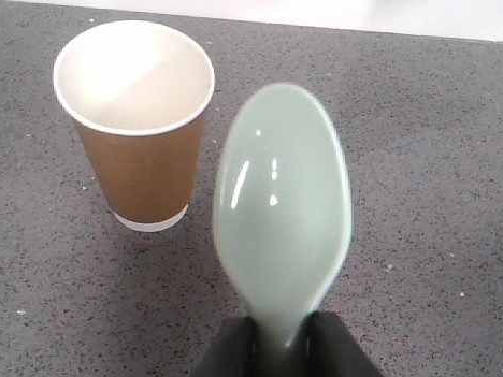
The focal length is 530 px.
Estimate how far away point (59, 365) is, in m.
0.34
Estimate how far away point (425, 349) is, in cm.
38.0
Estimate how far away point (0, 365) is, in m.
0.34
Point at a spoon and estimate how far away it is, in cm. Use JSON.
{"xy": [281, 197], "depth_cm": 12.4}
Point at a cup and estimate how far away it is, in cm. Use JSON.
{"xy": [138, 133], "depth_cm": 28.2}
